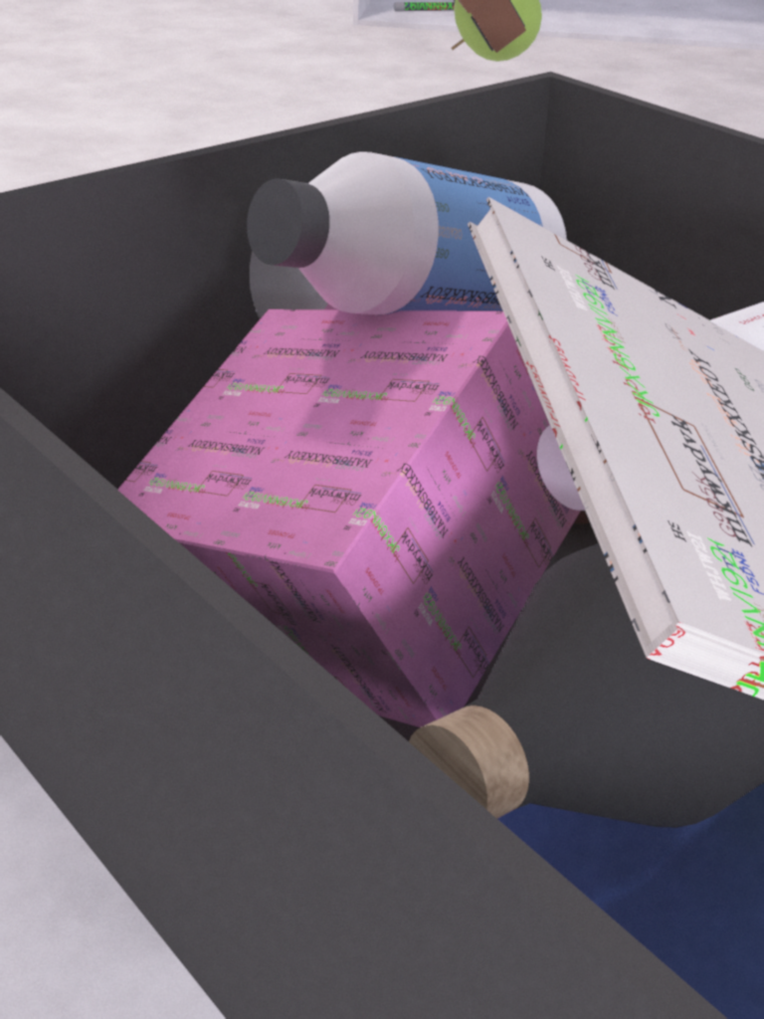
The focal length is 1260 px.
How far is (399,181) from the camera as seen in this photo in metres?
0.454

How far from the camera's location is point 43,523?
1.203 feet

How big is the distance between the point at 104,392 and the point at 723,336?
0.307 metres

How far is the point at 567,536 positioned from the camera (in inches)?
24.03

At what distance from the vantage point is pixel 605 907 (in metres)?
0.417

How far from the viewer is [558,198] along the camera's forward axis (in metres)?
0.701

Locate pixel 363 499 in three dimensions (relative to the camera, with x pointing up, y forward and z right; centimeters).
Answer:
(0.3, 40.8, -0.6)

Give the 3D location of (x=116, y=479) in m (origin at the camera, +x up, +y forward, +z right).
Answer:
(0.015, 0.608, -0.128)

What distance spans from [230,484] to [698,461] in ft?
0.663

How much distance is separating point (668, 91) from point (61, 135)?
0.599 meters

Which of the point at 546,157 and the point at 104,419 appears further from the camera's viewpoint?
the point at 546,157

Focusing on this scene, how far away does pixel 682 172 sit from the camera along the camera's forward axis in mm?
629

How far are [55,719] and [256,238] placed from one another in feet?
0.600

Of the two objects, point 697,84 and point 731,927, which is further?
point 697,84

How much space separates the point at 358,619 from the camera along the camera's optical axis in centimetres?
40.7

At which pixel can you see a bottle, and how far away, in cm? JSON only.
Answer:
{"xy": [389, 233], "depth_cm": 45.0}

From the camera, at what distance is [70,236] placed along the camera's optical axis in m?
0.532

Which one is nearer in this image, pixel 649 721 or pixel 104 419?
pixel 649 721
